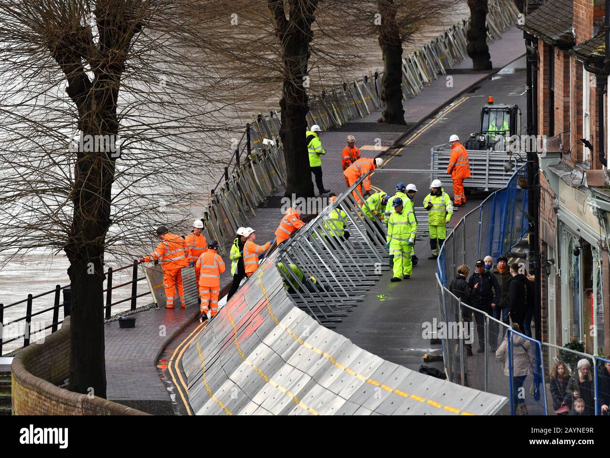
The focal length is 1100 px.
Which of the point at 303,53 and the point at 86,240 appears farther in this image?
the point at 303,53

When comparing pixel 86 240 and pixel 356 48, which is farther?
pixel 356 48

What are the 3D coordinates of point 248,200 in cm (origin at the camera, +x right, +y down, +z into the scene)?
(-173, -85, 3328)

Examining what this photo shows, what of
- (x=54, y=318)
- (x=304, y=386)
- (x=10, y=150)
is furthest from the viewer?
(x=54, y=318)

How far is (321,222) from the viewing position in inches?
981

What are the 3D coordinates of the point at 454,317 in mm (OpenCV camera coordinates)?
(2329, 1373, 17075)

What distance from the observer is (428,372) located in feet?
57.3

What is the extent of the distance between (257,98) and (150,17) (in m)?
29.2

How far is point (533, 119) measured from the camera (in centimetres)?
2293

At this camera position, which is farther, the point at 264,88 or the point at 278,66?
the point at 264,88

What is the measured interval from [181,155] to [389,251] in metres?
7.27

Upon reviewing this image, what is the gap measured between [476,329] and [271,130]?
2311 centimetres

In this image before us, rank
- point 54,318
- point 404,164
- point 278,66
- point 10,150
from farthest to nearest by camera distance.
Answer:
point 404,164 → point 278,66 → point 54,318 → point 10,150

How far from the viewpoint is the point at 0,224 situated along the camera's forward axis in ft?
63.0

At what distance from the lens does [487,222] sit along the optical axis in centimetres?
2567

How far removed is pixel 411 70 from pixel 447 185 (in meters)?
17.5

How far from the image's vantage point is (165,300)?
26.9 metres

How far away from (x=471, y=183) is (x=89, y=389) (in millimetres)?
15791

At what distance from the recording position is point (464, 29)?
57487 mm

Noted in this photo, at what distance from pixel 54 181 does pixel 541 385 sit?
9.42 meters

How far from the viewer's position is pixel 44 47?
18.3 meters

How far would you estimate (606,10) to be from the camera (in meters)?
17.5

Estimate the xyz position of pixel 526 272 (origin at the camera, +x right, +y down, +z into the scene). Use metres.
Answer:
(5.11, 1.00, 25.30)
